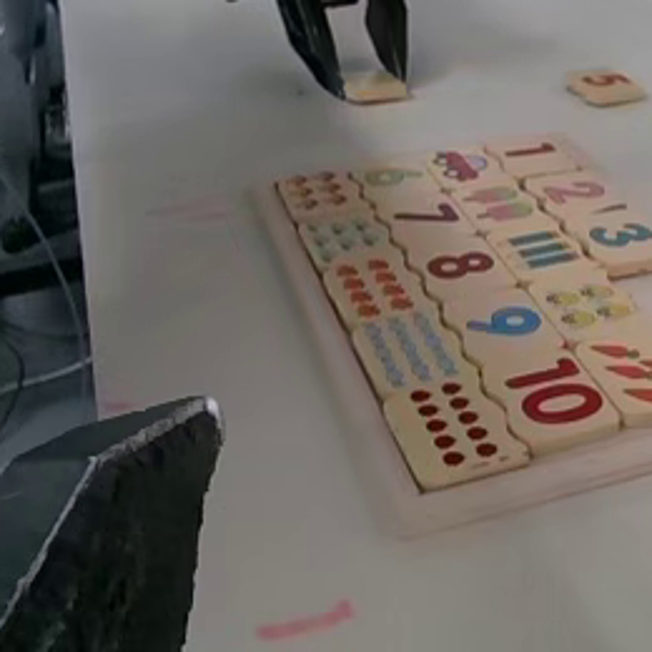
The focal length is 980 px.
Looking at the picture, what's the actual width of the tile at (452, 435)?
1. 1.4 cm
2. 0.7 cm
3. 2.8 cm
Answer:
3. 2.8 cm
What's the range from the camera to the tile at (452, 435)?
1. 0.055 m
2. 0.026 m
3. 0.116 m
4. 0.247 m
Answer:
4. 0.247 m
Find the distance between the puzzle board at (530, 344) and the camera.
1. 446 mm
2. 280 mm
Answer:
2. 280 mm
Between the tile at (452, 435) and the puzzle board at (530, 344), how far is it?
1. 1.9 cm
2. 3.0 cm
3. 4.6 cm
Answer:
3. 4.6 cm
